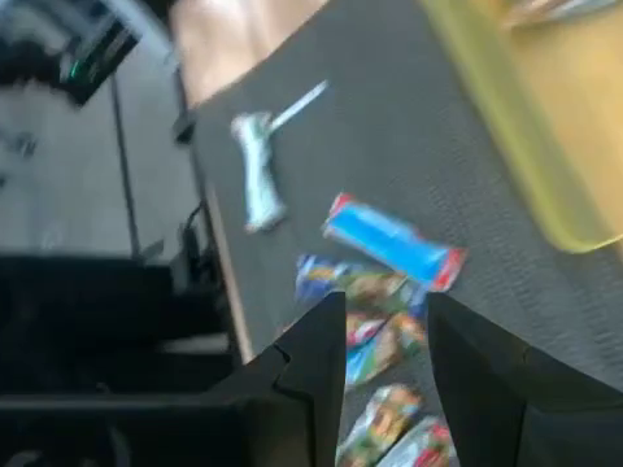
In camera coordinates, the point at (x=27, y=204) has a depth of 297.6 cm.
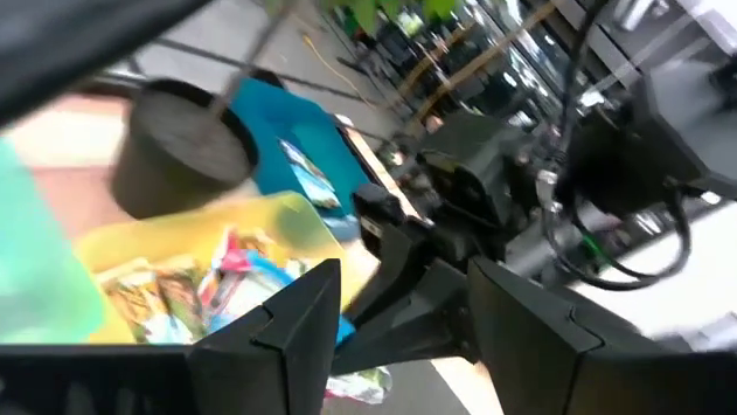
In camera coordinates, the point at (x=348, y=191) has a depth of 64.5 cm.
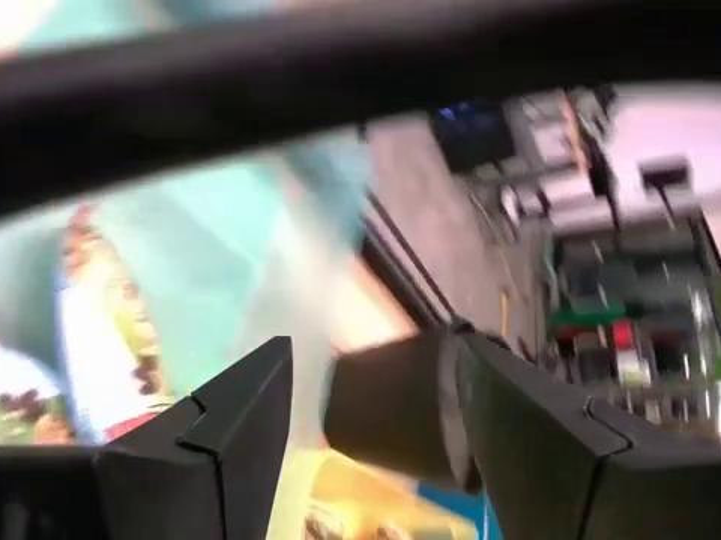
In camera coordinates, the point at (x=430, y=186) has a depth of 341.8 cm.
